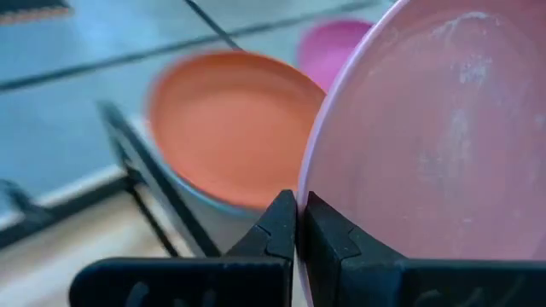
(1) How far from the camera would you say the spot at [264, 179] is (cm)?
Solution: 23.5 cm
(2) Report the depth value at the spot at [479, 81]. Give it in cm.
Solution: 13.0 cm
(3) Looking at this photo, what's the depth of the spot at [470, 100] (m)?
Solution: 0.130 m
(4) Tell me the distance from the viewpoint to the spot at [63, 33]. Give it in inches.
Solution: 25.5 in
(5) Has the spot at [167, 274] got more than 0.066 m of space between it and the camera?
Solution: no
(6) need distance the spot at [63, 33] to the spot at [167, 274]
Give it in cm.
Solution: 84.0 cm
